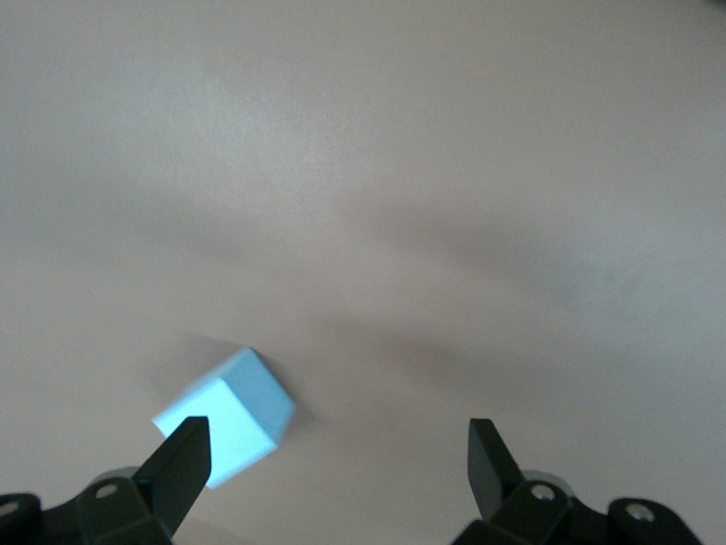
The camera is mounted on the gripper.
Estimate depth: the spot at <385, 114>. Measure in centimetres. 30.6
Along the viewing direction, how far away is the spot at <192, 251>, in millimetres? 330
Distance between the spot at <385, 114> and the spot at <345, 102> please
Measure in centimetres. 2.9
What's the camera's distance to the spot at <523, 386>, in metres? 0.340
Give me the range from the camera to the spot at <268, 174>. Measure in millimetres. 317
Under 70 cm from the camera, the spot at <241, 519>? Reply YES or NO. YES
